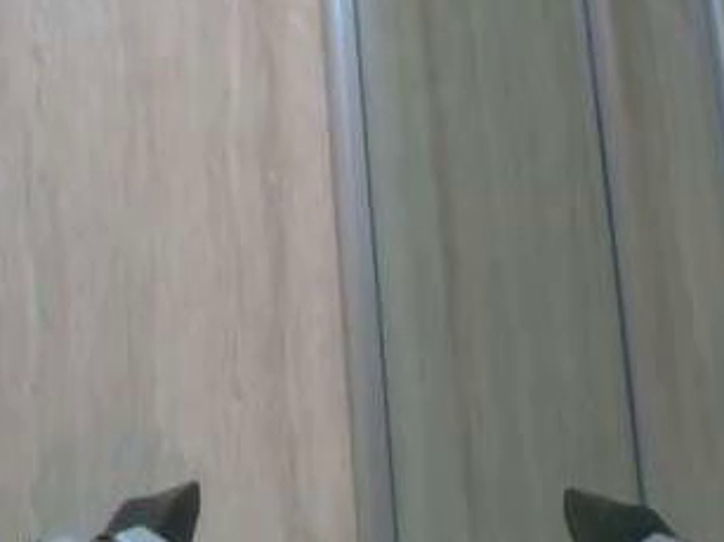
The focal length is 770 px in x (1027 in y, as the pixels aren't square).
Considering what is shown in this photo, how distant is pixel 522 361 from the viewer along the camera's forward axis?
2.257ft

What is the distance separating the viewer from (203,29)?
2.820ft

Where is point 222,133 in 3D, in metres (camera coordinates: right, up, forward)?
(-0.159, 0.116, 0.853)

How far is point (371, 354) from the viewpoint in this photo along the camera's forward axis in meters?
0.87

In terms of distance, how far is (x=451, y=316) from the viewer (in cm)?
77.2

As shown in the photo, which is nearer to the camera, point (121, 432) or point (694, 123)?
point (694, 123)

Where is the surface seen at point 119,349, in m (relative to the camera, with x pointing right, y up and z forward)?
(-0.247, -0.060, 0.763)

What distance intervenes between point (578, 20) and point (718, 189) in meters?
0.16

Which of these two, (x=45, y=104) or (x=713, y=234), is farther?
(x=45, y=104)

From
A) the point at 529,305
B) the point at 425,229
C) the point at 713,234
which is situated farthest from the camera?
the point at 425,229

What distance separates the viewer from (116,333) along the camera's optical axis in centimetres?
76.5

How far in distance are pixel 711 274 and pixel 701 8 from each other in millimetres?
150

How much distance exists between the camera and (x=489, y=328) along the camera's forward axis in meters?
0.72

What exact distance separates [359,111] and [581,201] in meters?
0.35

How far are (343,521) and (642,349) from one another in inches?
15.87

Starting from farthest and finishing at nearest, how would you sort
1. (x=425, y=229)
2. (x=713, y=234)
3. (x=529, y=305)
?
(x=425, y=229) > (x=529, y=305) > (x=713, y=234)

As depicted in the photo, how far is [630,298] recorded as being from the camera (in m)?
0.59

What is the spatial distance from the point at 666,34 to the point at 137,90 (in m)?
0.52

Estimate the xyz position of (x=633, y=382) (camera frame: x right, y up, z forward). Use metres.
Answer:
(0.206, -0.064, 0.590)

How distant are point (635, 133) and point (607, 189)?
0.04 meters

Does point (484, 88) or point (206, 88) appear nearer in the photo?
point (484, 88)

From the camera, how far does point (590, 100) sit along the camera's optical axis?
0.62m

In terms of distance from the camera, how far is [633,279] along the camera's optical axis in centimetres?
59.5
